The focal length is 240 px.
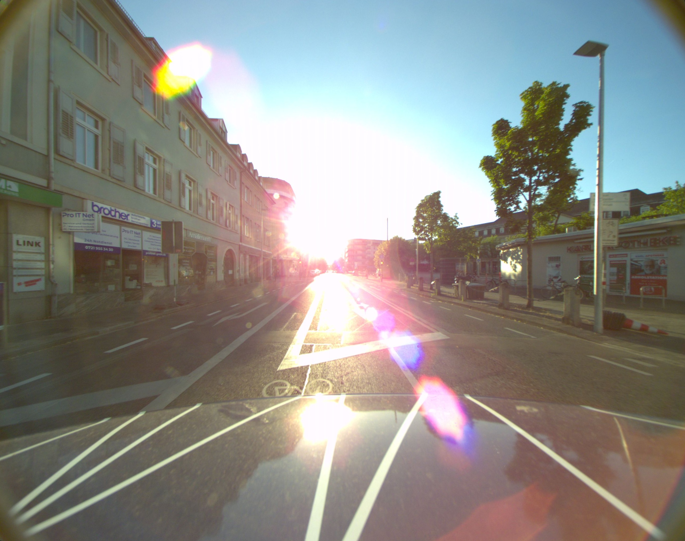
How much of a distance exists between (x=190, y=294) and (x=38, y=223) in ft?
25.9

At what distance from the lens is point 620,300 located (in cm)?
1210

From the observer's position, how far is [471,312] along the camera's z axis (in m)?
9.79

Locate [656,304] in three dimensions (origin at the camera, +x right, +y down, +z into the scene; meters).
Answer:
(13.48, 1.35, 10.38)

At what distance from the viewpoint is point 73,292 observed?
789 centimetres

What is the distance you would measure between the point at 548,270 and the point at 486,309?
40.8ft

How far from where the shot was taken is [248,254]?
2415 centimetres

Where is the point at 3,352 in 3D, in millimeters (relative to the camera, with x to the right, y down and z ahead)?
(-6501, 1509, 4597)

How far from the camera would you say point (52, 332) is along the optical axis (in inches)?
244

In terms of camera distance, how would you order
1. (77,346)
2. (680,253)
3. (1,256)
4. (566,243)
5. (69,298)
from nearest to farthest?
(77,346) → (1,256) → (69,298) → (680,253) → (566,243)

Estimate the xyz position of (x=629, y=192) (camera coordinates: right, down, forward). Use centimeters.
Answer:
(8917, -2518, 7511)

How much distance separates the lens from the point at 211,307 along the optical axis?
11098mm

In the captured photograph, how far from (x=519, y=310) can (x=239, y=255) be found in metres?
20.9

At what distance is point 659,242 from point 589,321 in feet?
32.4

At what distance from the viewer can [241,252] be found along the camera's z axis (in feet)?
72.3

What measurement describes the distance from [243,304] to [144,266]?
5.12 m

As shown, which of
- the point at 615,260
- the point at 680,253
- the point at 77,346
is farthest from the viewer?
the point at 615,260

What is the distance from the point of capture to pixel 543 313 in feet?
27.7

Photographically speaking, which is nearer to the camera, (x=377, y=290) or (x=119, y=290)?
(x=119, y=290)

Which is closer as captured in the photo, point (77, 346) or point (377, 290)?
point (77, 346)

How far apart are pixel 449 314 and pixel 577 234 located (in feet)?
44.5

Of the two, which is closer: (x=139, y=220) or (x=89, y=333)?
(x=89, y=333)

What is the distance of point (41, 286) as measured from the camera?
6.93 metres
